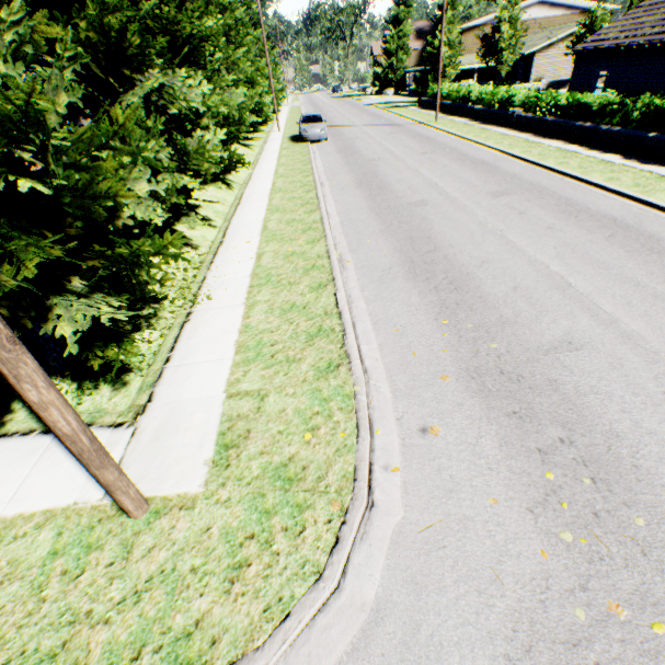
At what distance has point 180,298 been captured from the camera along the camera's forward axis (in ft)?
26.0

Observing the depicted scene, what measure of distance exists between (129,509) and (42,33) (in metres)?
5.49

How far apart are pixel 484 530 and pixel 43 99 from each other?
560cm

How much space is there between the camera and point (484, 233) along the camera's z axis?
366 inches

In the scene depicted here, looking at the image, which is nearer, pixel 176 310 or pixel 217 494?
pixel 217 494

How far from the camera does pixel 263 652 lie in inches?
110

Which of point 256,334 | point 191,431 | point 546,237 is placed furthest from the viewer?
point 546,237

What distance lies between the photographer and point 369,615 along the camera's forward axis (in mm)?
2979

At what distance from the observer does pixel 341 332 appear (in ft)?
20.3

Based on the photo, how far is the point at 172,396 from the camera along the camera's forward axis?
5.31 metres

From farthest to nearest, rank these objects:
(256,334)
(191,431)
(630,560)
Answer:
(256,334) → (191,431) → (630,560)

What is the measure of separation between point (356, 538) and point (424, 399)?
2.10m

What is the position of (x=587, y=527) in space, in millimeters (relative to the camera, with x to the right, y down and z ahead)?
(2468, 1888, 3368)

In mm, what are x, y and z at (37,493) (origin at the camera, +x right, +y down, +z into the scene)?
(-3531, 1931, 4165)

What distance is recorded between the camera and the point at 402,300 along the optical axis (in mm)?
7056

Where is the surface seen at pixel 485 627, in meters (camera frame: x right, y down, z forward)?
(1.26, 2.42, 2.84)

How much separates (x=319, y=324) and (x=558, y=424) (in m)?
3.92

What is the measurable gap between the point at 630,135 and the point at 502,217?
8.86 metres

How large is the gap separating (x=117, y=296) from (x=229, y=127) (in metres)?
11.7

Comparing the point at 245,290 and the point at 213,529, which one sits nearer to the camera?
the point at 213,529

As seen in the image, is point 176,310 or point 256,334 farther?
point 176,310

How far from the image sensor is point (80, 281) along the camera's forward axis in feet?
15.9

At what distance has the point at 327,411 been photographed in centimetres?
476
